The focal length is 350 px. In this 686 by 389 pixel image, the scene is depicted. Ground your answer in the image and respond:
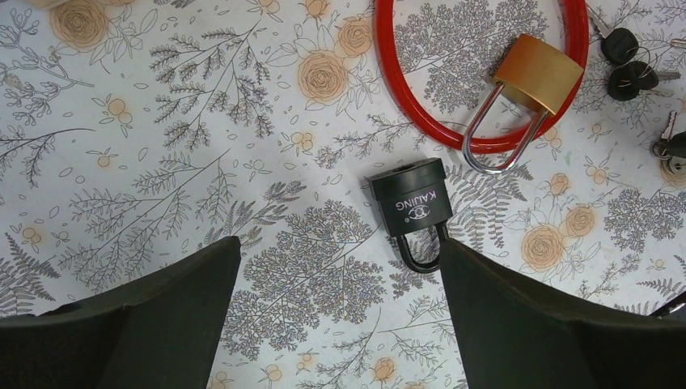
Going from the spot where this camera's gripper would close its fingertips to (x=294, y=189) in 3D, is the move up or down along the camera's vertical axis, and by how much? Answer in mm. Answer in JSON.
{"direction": "up", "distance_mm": 26}

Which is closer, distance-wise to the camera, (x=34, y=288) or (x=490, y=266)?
(x=490, y=266)

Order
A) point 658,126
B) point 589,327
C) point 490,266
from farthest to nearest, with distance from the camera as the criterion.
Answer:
point 658,126
point 490,266
point 589,327

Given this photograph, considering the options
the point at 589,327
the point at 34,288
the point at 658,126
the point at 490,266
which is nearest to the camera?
the point at 589,327

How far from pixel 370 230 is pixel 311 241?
4.8cm

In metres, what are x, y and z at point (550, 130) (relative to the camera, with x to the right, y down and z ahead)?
(0.175, -0.057, 0.294)

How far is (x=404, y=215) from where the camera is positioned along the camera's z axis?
0.262m

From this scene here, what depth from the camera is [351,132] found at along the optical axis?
0.278 metres

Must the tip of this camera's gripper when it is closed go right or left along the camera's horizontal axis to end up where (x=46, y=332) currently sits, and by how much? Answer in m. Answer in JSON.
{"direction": "left", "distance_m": 0.044}

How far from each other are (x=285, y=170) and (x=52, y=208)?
0.178 metres

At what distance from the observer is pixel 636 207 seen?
0.308 m

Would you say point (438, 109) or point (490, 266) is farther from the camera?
point (438, 109)

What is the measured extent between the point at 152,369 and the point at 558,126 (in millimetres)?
328

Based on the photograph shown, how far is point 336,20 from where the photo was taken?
0.270 meters

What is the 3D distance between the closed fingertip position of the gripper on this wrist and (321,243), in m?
0.136

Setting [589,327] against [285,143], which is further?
[285,143]

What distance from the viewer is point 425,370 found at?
30.2 cm

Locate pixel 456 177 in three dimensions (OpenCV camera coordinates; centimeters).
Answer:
(9.3, -1.8, 29.0)

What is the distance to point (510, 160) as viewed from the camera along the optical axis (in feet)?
0.880

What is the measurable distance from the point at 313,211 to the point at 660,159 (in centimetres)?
31.1

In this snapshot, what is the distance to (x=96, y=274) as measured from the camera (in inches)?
10.57

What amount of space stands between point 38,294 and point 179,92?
19.0 cm

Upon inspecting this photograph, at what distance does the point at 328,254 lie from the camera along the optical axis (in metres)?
0.285

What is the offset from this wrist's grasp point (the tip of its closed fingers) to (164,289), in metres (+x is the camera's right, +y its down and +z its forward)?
(-0.044, 0.005, -0.061)

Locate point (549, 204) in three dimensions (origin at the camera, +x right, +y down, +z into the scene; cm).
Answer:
(17.8, 0.6, 30.0)

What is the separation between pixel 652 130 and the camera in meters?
0.303

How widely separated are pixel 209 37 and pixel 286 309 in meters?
0.221
